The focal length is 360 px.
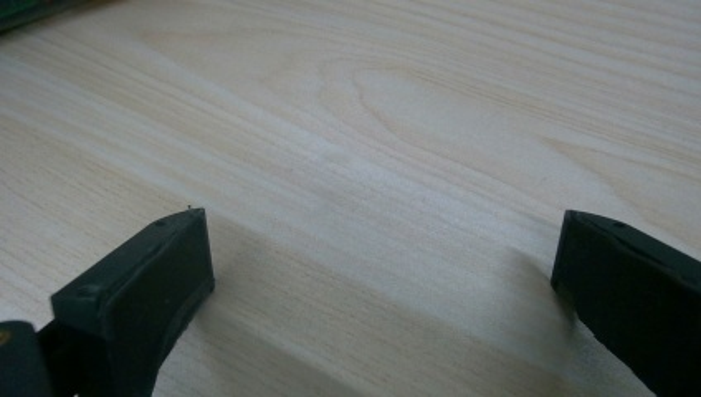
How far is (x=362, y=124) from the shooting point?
12.2 centimetres

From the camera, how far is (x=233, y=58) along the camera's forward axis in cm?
13.7

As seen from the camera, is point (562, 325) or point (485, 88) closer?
point (562, 325)

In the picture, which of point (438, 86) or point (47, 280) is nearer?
point (47, 280)

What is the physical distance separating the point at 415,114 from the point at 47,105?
0.428 feet

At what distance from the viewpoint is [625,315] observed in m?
0.07

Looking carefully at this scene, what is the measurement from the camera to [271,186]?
4.36 inches

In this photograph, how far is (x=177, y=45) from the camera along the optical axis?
0.14 meters

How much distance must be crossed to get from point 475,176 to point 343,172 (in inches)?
1.64

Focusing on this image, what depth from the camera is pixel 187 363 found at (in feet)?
0.29

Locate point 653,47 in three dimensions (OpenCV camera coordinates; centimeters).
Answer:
(11.9, -5.9, 13.9)

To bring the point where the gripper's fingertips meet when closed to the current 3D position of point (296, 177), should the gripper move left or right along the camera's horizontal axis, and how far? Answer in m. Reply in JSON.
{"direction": "left", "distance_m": 0.025}

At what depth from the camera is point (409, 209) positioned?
0.352 feet

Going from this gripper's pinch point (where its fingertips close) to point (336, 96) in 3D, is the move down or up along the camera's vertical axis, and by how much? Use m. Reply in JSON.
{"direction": "up", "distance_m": 0.045}

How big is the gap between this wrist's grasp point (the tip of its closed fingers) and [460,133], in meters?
0.04

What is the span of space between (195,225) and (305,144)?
5.2 cm

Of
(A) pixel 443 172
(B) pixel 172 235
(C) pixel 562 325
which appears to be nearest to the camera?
(B) pixel 172 235

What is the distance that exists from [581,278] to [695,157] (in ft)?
0.25

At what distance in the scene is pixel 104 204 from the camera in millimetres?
108

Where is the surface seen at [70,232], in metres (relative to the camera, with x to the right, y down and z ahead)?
(-0.082, 0.010, 0.104)

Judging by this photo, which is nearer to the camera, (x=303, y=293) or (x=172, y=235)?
(x=172, y=235)

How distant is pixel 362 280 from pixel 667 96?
0.421 ft

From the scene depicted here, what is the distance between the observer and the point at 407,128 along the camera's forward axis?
12.1cm

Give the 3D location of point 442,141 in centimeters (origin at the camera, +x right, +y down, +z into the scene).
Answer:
(3.1, -1.9, 11.9)

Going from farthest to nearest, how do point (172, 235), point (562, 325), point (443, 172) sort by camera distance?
point (443, 172) > point (562, 325) > point (172, 235)

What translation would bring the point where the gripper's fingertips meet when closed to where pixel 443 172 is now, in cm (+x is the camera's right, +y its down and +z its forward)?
(2.1, -1.7, 0.1)
